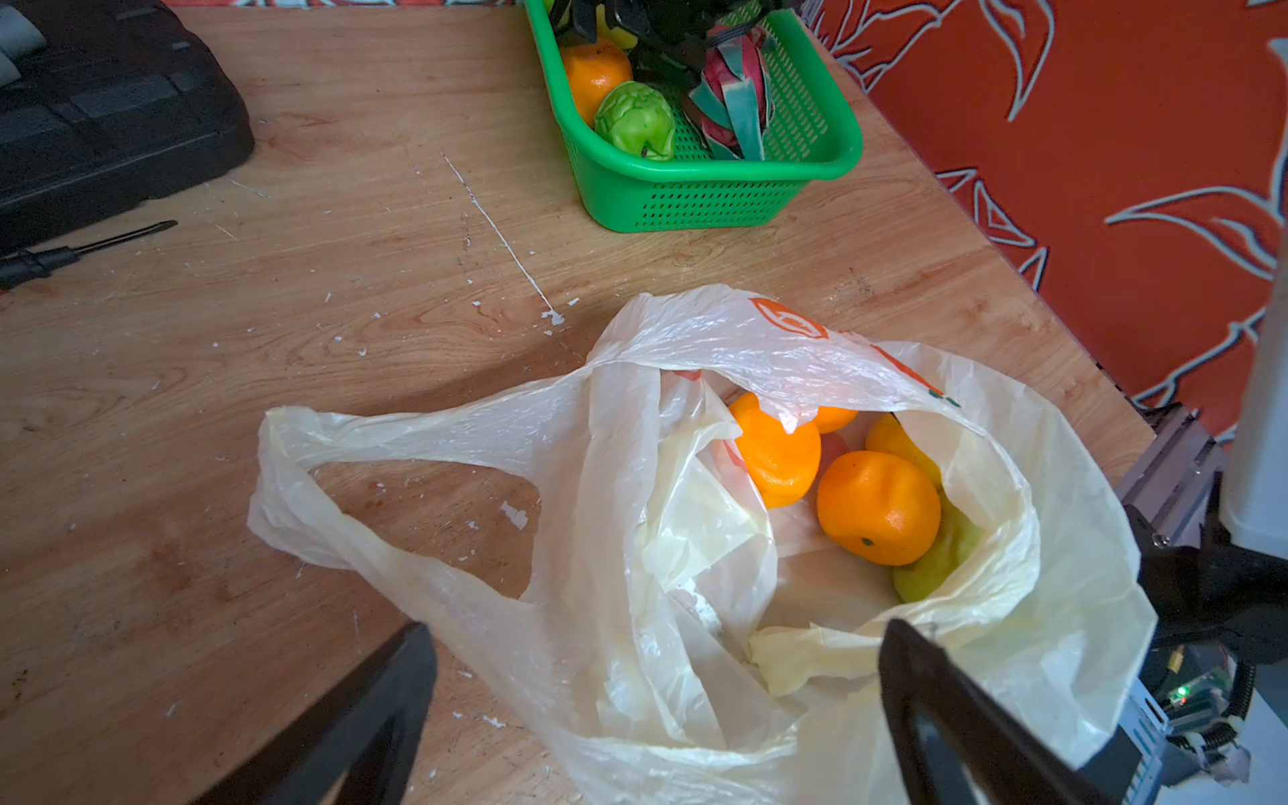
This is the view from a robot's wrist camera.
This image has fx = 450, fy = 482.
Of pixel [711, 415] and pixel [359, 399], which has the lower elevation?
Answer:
Pixel [359, 399]
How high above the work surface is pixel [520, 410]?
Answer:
About 53 mm
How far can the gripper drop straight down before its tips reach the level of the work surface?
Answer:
About 193 mm
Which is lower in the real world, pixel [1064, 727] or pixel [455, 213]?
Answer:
Pixel [455, 213]
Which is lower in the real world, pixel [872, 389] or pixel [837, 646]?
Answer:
Pixel [837, 646]
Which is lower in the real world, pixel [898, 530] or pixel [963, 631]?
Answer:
Pixel [898, 530]
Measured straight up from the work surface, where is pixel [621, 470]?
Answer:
About 90 mm
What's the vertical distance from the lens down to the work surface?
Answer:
About 296 mm
